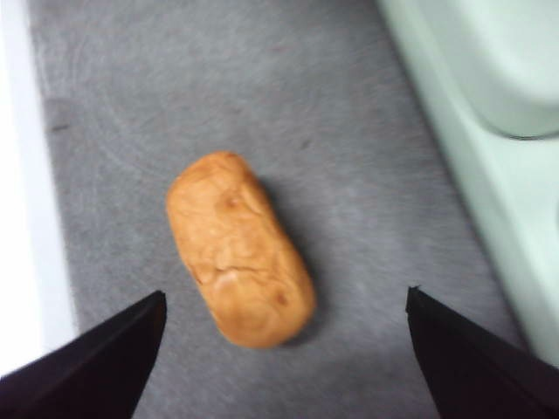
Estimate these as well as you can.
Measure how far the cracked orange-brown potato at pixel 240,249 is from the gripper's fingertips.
Roughly 1.9 inches
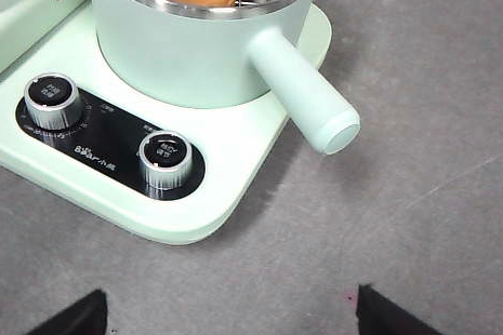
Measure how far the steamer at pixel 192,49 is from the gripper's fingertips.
Roughly 8.4 inches
